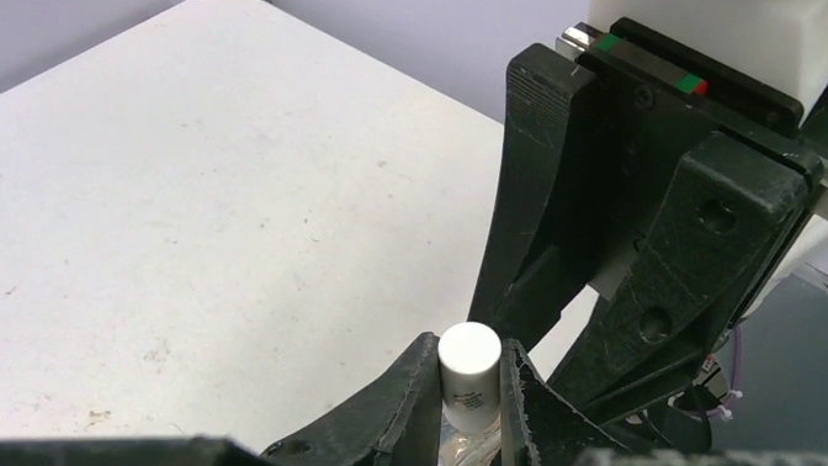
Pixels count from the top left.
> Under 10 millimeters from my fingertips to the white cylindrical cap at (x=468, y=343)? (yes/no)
No.
